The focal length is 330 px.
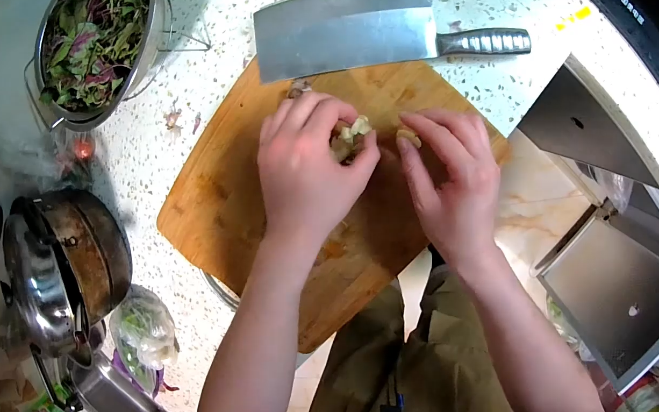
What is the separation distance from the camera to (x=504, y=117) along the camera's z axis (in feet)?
1.07

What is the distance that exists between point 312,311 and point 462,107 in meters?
0.32

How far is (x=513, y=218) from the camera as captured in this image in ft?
3.63

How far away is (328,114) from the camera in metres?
0.27

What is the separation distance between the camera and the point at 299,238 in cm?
28.2

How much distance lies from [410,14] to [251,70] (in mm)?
190

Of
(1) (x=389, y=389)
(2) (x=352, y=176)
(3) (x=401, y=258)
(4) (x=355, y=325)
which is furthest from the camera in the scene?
(4) (x=355, y=325)

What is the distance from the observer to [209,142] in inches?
15.36

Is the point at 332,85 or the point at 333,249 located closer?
the point at 332,85

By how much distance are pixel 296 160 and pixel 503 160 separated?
225 millimetres

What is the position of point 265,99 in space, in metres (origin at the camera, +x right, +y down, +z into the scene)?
(-0.075, -0.119, 0.357)

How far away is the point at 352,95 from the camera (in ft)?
1.13

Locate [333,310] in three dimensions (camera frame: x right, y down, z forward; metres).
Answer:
(0.003, 0.137, 0.420)

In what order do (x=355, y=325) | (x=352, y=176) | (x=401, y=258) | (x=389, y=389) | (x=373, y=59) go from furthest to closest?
(x=355, y=325) → (x=389, y=389) → (x=401, y=258) → (x=373, y=59) → (x=352, y=176)

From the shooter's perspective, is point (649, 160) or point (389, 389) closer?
point (649, 160)

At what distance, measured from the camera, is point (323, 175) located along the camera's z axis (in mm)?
275

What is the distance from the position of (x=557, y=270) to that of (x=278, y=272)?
1174 mm

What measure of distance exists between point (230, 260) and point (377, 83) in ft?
0.95

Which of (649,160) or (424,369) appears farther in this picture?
(424,369)

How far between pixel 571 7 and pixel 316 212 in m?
0.39

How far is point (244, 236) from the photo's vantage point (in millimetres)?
414

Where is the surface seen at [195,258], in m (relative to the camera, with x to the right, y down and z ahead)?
(-0.191, 0.075, 0.440)

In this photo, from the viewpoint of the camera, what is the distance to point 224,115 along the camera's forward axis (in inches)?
14.84
